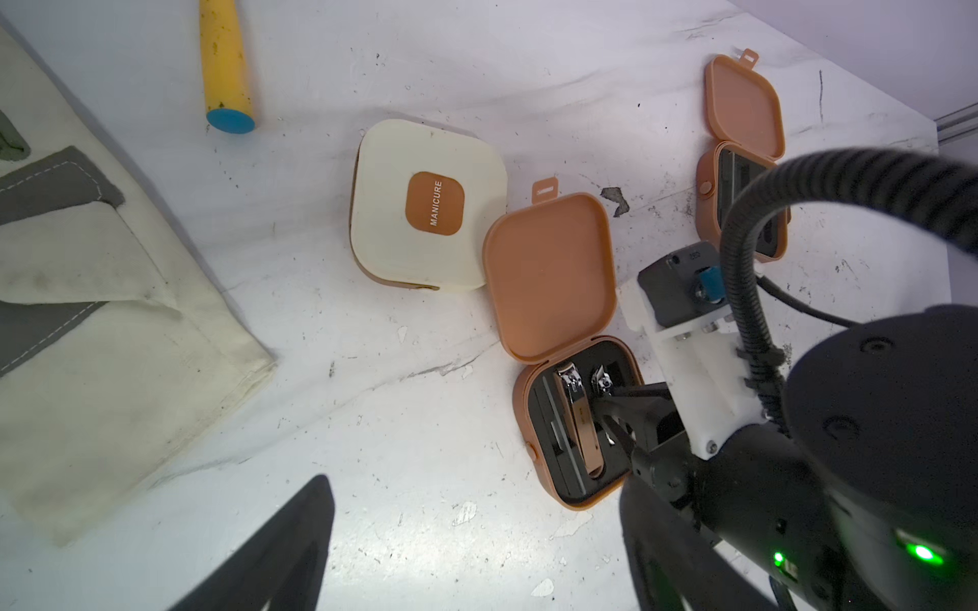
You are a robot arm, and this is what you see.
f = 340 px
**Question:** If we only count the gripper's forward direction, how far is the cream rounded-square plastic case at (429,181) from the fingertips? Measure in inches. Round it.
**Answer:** 7 in along the approach axis.

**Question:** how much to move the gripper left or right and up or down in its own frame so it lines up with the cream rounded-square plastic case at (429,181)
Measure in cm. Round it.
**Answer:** Move 4 cm left and 5 cm up.

